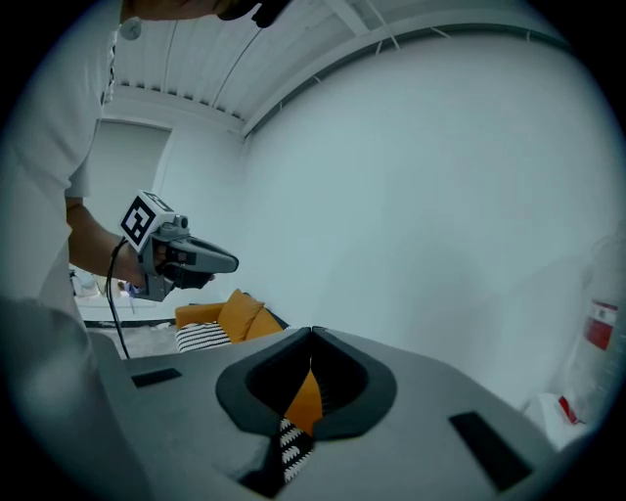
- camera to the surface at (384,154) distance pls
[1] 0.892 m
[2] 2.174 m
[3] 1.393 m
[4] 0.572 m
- 4
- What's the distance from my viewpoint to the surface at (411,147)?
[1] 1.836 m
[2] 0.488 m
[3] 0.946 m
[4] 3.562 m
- 2
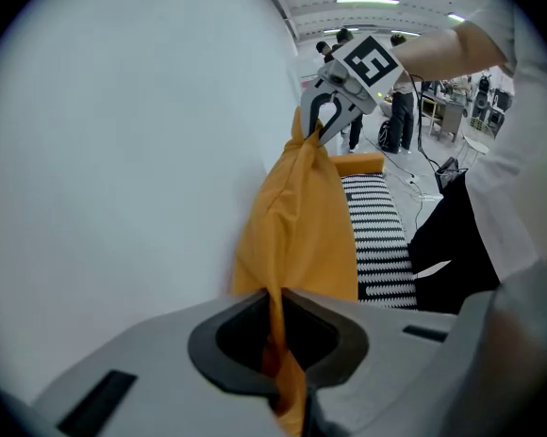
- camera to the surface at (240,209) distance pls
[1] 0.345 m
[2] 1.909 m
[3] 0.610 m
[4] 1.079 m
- 1
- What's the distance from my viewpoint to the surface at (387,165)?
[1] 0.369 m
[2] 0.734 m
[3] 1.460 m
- 3
